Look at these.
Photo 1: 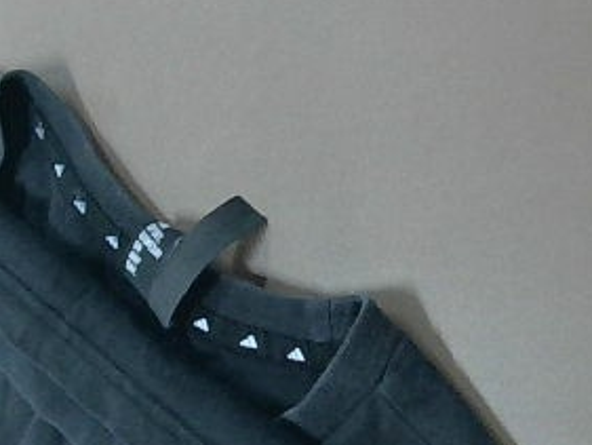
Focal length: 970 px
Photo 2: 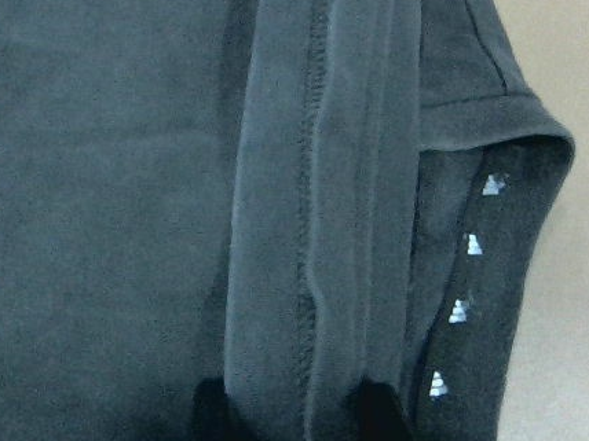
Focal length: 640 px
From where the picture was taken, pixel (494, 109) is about 20.4 centimetres away.
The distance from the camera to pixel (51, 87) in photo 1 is 41.5 centimetres.
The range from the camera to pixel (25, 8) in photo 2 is 17.6 centimetres.
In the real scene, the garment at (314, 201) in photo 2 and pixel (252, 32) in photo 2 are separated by 6.3 centimetres, point to point.
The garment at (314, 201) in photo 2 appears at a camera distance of 15.4 centimetres.
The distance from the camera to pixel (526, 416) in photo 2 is 18.5 centimetres.
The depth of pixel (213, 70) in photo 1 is 36.6 centimetres.
